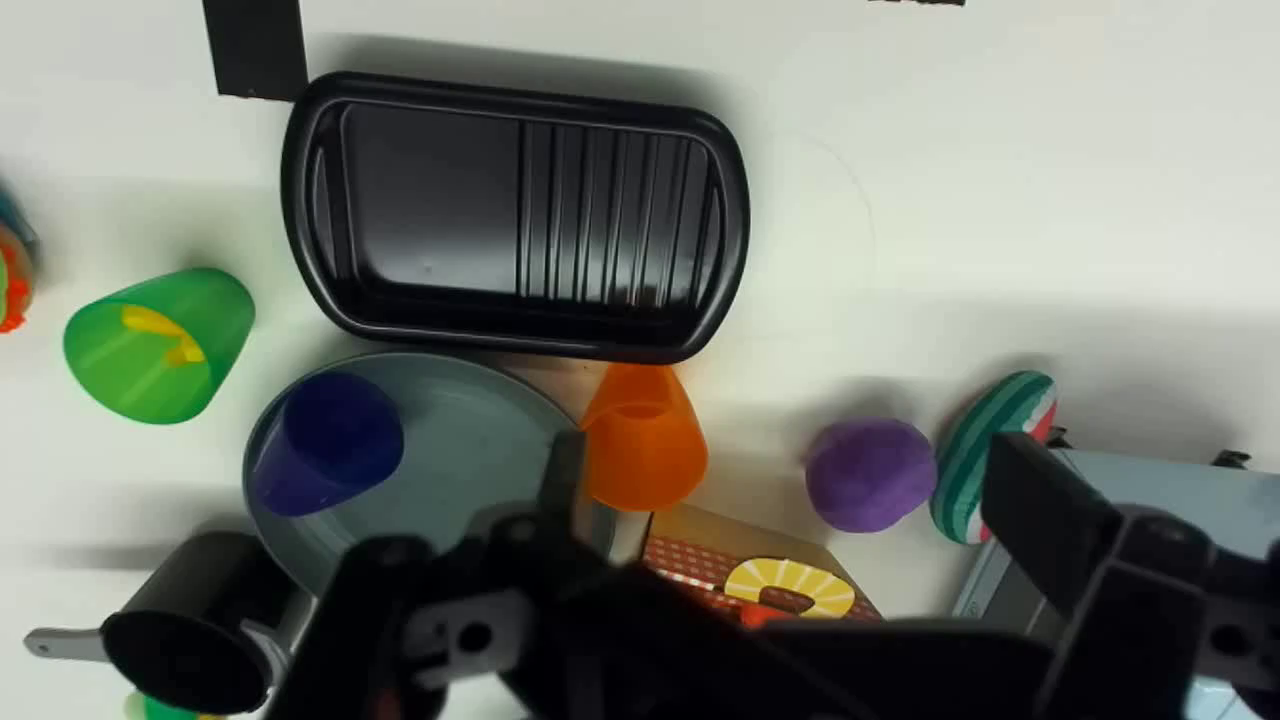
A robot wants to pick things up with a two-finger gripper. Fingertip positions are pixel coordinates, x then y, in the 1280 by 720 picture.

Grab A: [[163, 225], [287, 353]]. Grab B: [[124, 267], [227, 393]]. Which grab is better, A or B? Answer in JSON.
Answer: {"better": "B", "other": "slips"}

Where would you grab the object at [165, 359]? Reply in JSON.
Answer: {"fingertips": [[111, 274], [240, 386]]}

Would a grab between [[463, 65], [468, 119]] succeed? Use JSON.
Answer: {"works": true}

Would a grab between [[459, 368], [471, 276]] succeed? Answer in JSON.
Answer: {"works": false, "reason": "blocked"}

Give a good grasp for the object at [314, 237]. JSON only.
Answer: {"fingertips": [[510, 35], [516, 157]]}

